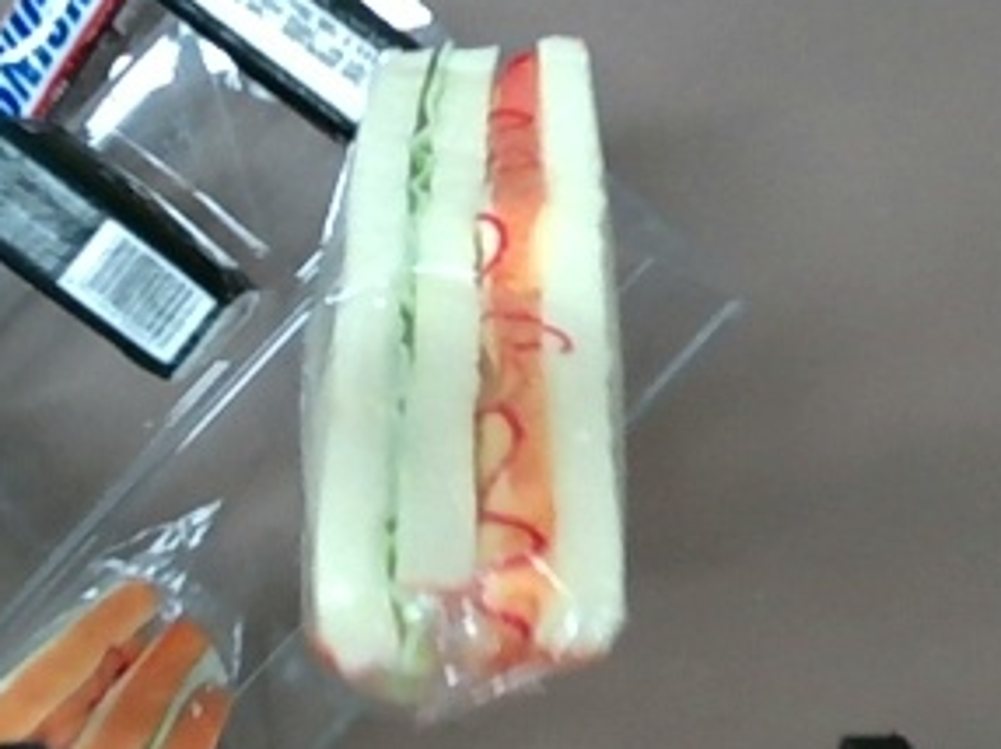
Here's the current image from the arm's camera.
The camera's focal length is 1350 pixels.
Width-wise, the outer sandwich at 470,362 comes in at 5.9 cm.
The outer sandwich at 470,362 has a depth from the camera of 24.9 cm.
